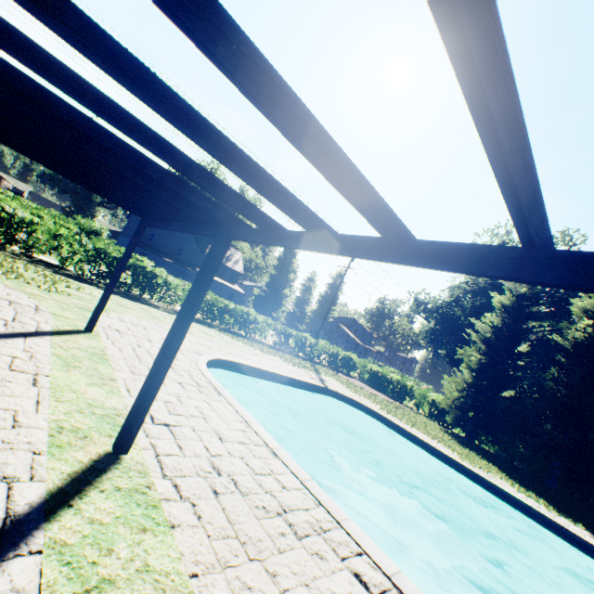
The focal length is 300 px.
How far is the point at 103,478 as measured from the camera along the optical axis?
120 inches

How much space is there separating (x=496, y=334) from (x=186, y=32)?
75.4 feet

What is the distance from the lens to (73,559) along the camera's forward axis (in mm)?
2201

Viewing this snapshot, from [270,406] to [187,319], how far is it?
10.3 meters

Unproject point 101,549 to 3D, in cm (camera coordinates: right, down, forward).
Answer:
(-155, 201, 236)

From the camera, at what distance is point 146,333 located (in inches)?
372

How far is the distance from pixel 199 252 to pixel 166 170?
5360 centimetres

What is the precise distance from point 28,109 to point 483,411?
22421mm

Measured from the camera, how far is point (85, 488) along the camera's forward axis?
2.84 meters

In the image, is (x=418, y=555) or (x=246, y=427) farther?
(x=418, y=555)

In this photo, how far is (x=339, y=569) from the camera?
3.29 meters

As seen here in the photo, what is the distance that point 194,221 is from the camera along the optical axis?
16.6 ft

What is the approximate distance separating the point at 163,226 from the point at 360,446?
13588 millimetres

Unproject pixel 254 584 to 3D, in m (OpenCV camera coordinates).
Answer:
(-0.38, 2.57, 2.65)

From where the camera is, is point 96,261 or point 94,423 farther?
point 96,261

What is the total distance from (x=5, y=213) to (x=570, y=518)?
965 inches

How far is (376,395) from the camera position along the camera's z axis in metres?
21.0

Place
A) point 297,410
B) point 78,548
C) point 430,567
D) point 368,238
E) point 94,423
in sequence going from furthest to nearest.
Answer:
point 297,410
point 430,567
point 94,423
point 78,548
point 368,238

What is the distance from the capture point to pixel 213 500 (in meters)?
3.45

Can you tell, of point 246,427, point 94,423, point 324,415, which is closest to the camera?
point 94,423

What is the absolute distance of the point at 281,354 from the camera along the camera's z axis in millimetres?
19891

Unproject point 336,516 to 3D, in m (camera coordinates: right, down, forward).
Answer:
(0.56, 3.09, 4.18)
